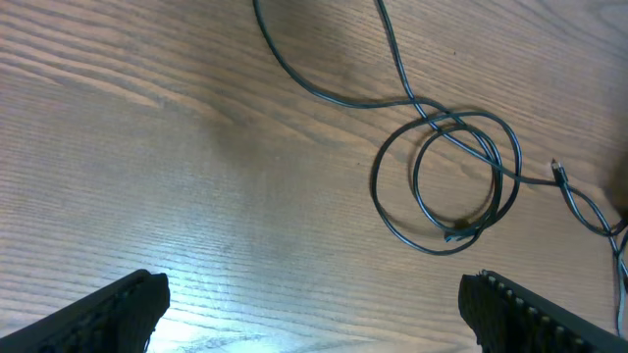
| true distance the spot at <63, 149> to the spot at <324, 332> | 272 millimeters |
| the spot at <135, 33> depth (from camera) | 262 millimeters |
| the spot at <324, 332> camera range | 301 millimeters |
| the spot at <135, 33> → the spot at <499, 268> length | 429 millimeters |
